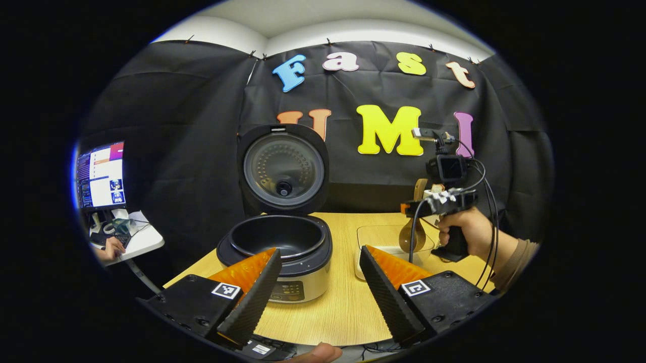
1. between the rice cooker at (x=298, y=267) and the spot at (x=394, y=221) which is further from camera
The farther one is the spot at (x=394, y=221).
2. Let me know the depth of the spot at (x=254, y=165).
I'd estimate 13.9 inches.
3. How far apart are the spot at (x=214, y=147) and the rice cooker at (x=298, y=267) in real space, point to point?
It's about 35.1 inches.
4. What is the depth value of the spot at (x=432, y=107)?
Somewhere near 23.4 inches.
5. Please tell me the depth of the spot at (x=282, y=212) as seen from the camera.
About 15.3 inches.
